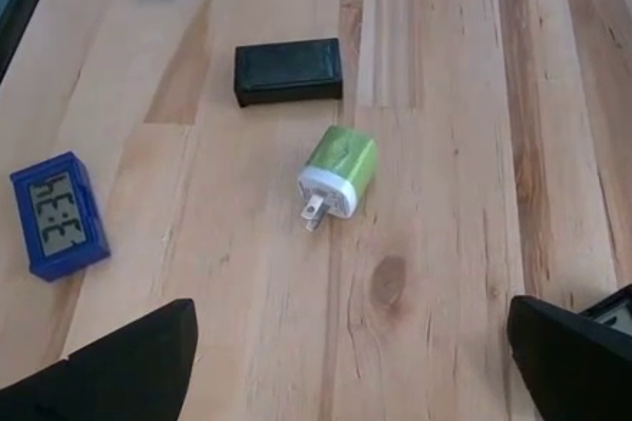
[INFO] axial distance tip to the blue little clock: 13.3 cm.
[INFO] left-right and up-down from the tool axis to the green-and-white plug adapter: Left 0.1 cm; up 0.7 cm.
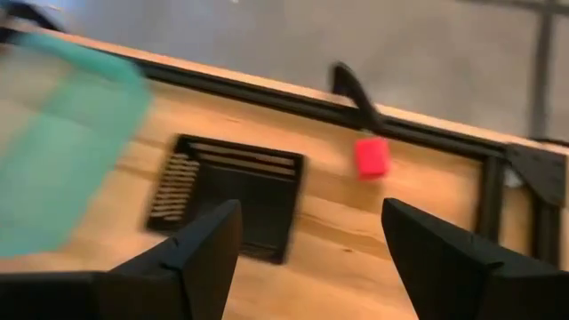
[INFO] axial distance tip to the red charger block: 20.9 cm.
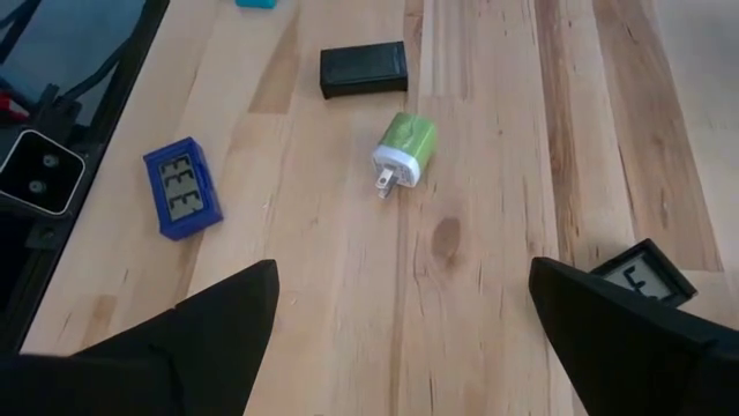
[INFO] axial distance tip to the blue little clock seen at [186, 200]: 13.0 cm.
